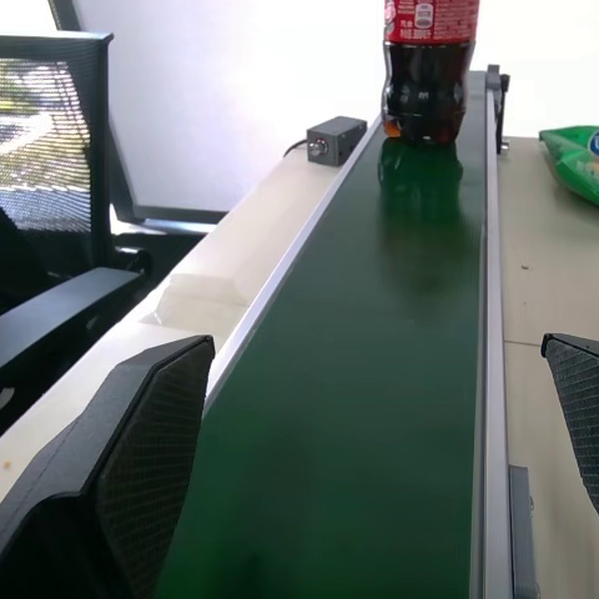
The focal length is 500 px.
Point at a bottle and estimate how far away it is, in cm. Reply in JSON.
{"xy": [429, 34], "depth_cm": 30.0}
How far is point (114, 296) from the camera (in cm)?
56.1
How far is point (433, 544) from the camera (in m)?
0.106
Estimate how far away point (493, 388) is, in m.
0.143
